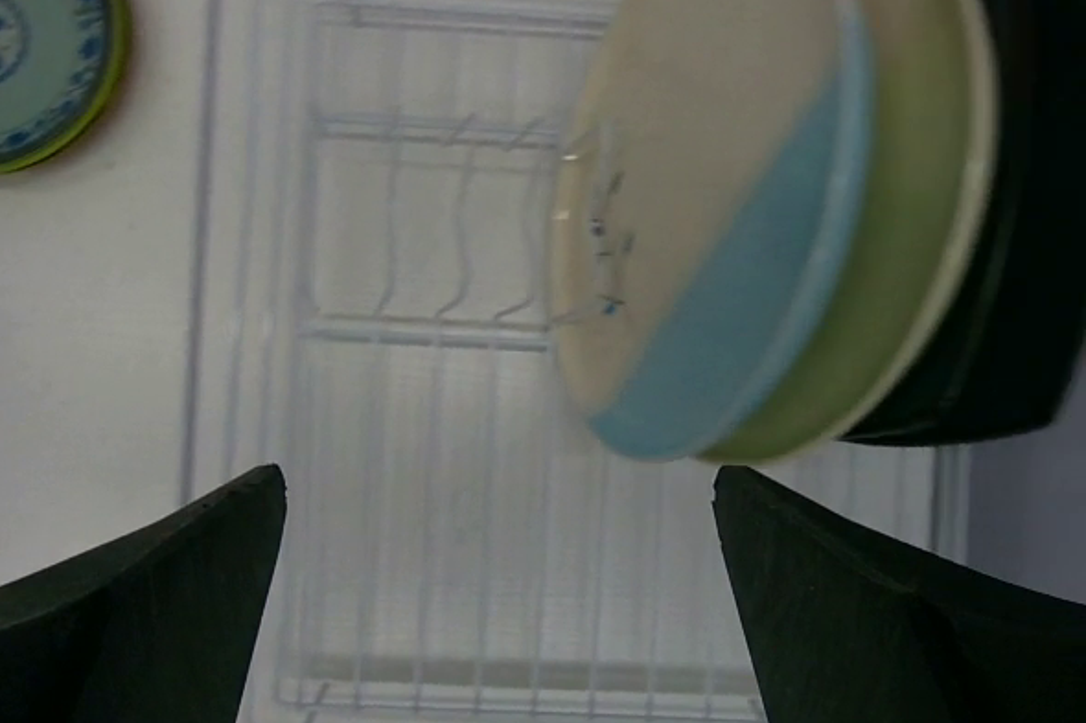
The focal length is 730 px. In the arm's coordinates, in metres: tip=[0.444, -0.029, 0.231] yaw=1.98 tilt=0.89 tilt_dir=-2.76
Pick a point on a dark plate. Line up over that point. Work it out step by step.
Dark plate: at (1013, 293)
Spot straight below the gripper: (485, 437)
Error right in the image ≈ 0.149 m
Error up in the image ≈ 0.047 m
Image right, in the arm's axes = (cos(yaw), sin(yaw)) = (cos(1.98), sin(1.98)) = (-0.398, 0.917)
Image up, in the arm's axes = (-sin(yaw), cos(yaw)) = (-0.917, -0.398)
Move = error right × image right + error up × image up = 0.149 × (-0.398, 0.917) + 0.047 × (-0.917, -0.398) = (-0.102, 0.118) m
New position = tip + move = (0.444, -0.029) + (-0.102, 0.118) = (0.342, 0.089) m
Length of the move = √((-0.102)² + 0.118²) = 0.156 m
Already lined up (within 0.02 m)? 0.156 ≥ 0.02, so no
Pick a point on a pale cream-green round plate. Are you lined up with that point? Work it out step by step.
Pale cream-green round plate: at (912, 275)
Spot straight below the gripper: (485, 437)
Error right in the image ≈ 0.122 m
Error up in the image ≈ 0.052 m
Image right, in the arm's axes = (cos(yaw), sin(yaw)) = (cos(1.98), sin(1.98)) = (-0.398, 0.917)
Image up, in the arm's axes = (-sin(yaw), cos(yaw)) = (-0.917, -0.398)
Move = error right × image right + error up × image up = 0.122 × (-0.398, 0.917) + 0.052 × (-0.917, -0.398) = (-0.096, 0.091) m
New position = tip + move = (0.444, -0.029) + (-0.096, 0.091) = (0.348, 0.062) m
Length of the move = √((-0.096)² + 0.091²) = 0.132 m
Lined up (within 0.02 m)? 0.132 ≥ 0.02, so no
